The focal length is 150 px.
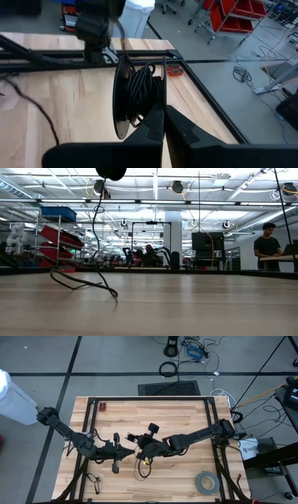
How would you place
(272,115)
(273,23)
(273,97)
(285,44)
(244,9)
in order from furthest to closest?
1. (273,23)
2. (285,44)
3. (244,9)
4. (273,97)
5. (272,115)

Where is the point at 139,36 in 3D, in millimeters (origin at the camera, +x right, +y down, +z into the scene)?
(-128, -595, 1868)

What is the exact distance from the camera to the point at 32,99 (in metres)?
0.363

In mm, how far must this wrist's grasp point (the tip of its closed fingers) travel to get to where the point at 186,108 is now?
412

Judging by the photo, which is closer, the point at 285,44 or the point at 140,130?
the point at 140,130

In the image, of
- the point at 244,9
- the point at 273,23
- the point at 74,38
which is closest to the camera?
the point at 74,38

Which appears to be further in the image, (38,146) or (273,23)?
(273,23)

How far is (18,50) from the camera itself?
1.189 ft

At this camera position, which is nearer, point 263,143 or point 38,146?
point 38,146

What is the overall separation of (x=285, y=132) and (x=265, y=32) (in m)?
4.398

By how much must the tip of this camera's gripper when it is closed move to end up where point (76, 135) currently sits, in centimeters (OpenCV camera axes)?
(-17.7, 9.7, 23.1)

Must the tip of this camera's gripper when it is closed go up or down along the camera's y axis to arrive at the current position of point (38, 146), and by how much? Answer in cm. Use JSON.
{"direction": "down", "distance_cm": 10.7}

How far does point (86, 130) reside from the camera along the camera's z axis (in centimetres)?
35.6

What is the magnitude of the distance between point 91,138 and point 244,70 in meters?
2.911

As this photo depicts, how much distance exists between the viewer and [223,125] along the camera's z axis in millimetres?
504

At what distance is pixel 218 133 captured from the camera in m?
0.474

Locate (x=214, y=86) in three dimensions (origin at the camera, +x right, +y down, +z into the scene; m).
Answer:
(0.885, 0.025, 2.044)

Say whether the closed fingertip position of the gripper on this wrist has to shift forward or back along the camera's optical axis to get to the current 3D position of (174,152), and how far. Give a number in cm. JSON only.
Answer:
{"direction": "back", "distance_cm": 3.2}

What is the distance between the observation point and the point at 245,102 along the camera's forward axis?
2018 millimetres

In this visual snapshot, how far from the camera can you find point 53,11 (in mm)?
1953

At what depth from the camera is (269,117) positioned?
1.960 m

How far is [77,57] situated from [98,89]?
5.52 inches

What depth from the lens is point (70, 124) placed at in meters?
0.351

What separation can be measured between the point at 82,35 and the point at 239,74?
2685mm

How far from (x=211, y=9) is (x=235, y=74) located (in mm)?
1404

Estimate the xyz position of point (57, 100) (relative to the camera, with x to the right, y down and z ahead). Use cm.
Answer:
(-23.7, 3.9, 38.2)

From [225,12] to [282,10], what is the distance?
12.793 feet
